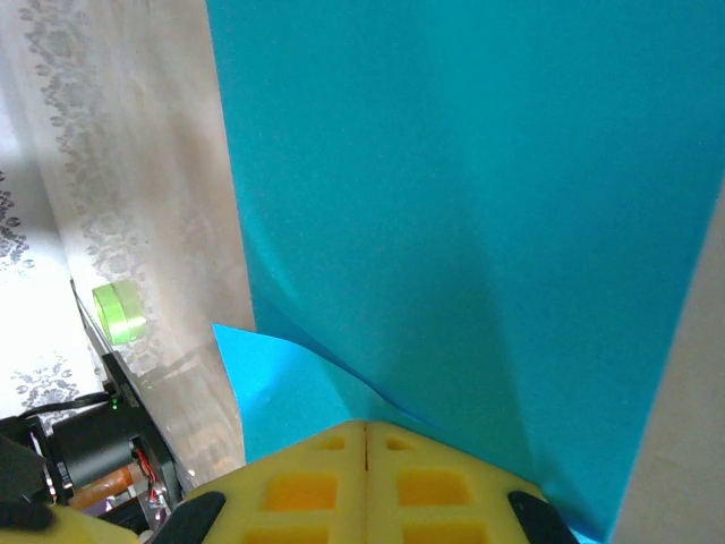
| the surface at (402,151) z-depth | 7 centimeters |
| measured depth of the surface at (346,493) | 6 centimeters |
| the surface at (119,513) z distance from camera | 72 centimeters |
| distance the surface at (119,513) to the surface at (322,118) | 86 centimeters |
